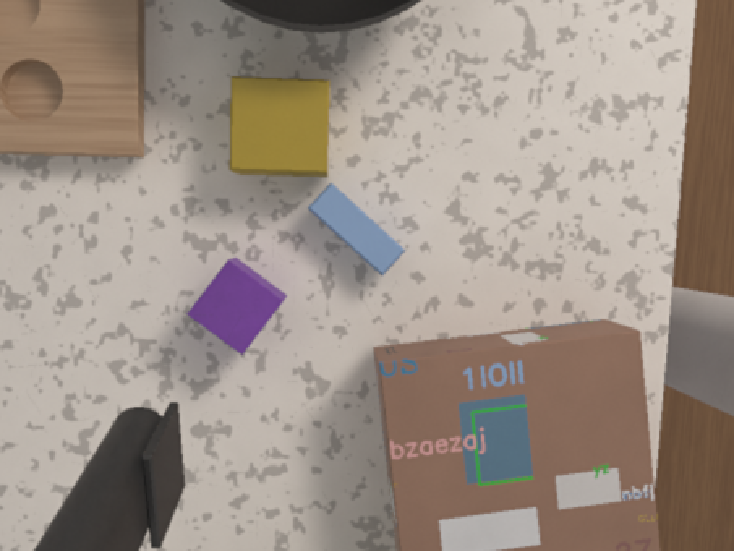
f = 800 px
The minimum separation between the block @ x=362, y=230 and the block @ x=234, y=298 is 1.8 inches.
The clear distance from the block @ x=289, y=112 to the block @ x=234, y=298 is 1.9 inches.
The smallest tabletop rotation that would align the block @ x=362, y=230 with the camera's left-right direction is 42 deg.
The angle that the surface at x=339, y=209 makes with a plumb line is 90 deg.
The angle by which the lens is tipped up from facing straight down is 4 deg.
